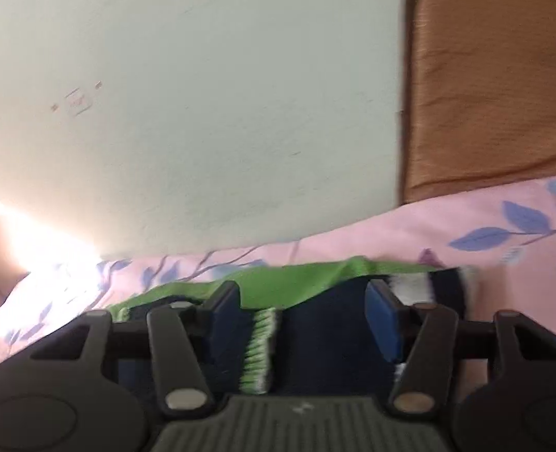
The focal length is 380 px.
- Is the gap between the camera and point (385, 19) smaller than 43 centimetres?
- Yes
- Give the depth of point (338, 126) relative to the camera. A rough figure will do.
- 32 centimetres
- What's the distance from my viewpoint to point (283, 358)? A rough figure will do.
- 25 centimetres
